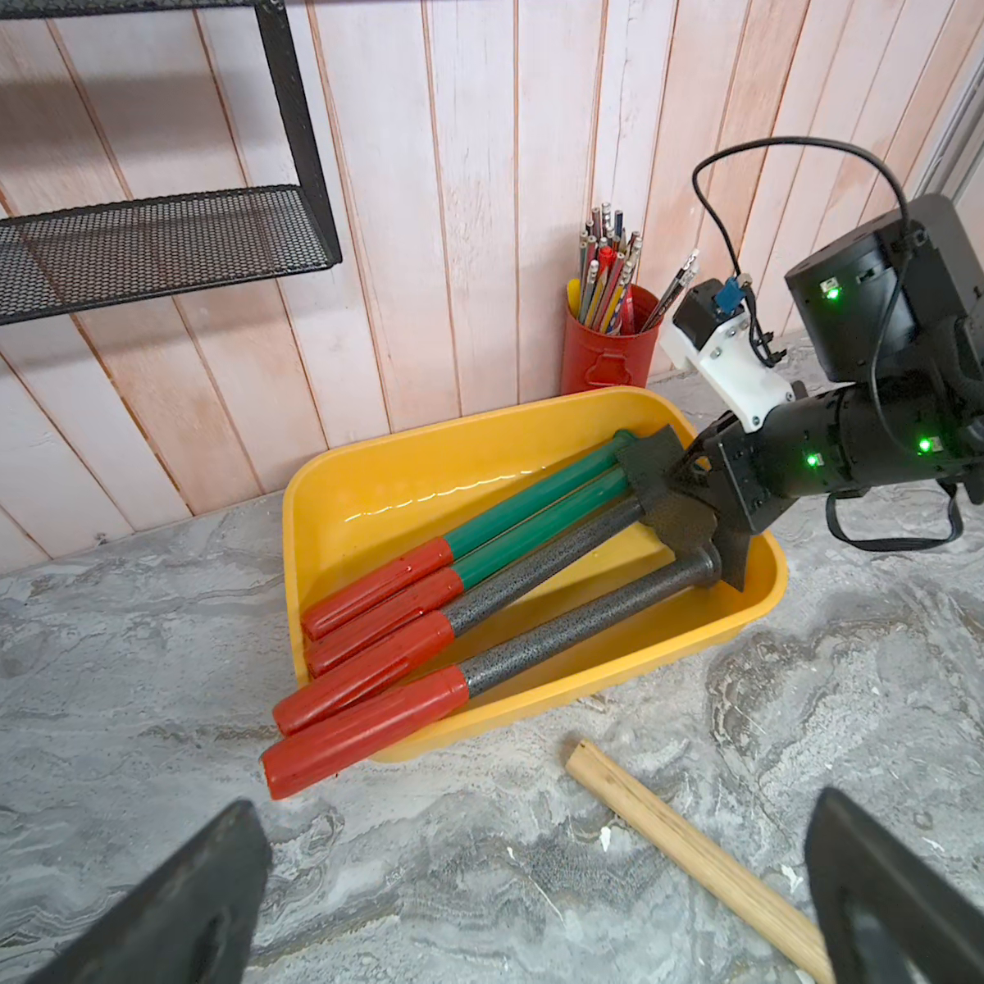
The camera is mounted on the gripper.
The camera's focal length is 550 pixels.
### Camera distance of the small hoe near (547, 567)?
~40.5 centimeters

### remaining TCP advance to the storage box near (375, 494)?
~37.6 centimeters

### How far laterally do the gripper fingers have to travel to be aligned with the storage box near (375, 494)?
Left 14.1 centimeters

### left/right distance from the fingertips to the small hoe near (547, 567)
Right 0.9 centimeters

